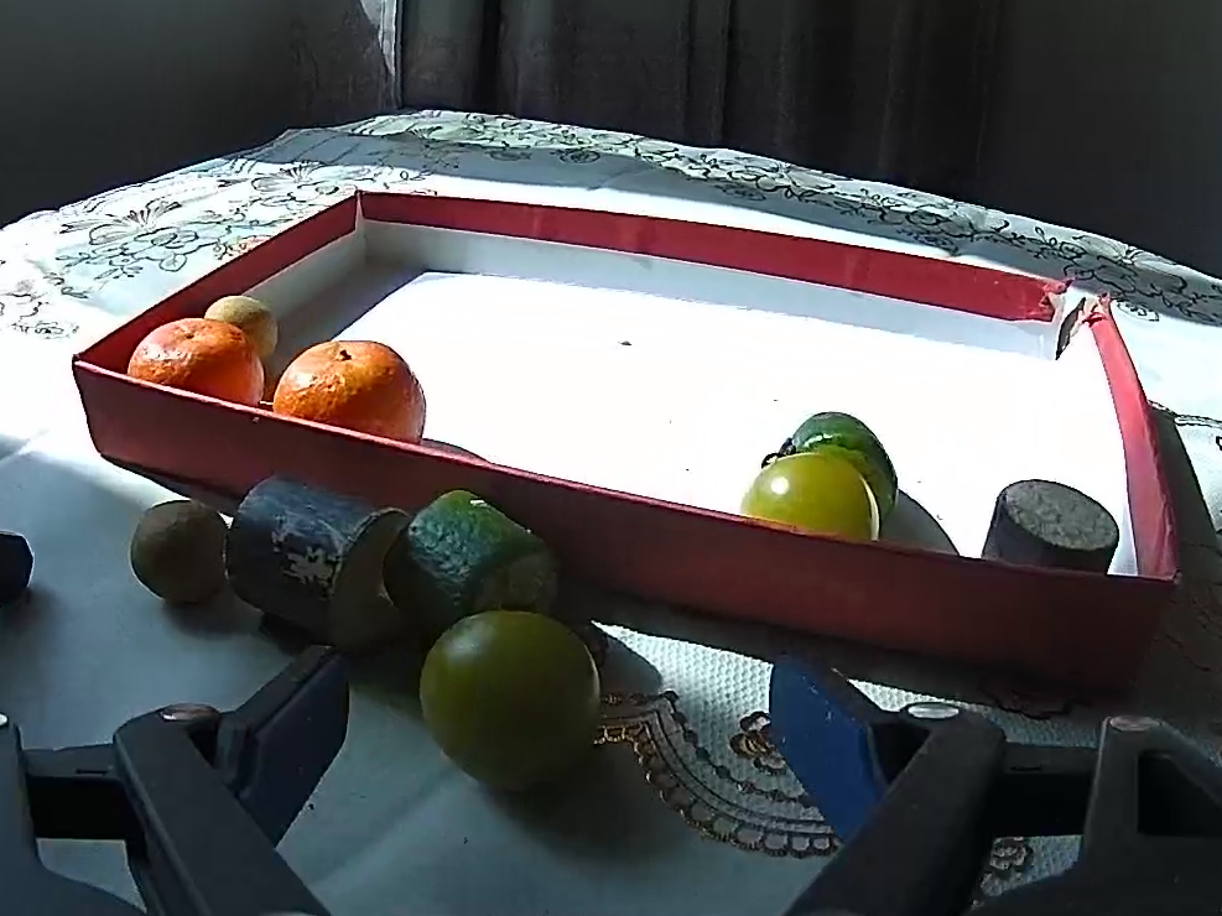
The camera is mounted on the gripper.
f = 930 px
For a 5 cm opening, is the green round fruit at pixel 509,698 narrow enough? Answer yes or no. yes
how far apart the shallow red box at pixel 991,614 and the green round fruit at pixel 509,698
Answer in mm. 108 mm
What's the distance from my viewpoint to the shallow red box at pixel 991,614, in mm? 189 mm
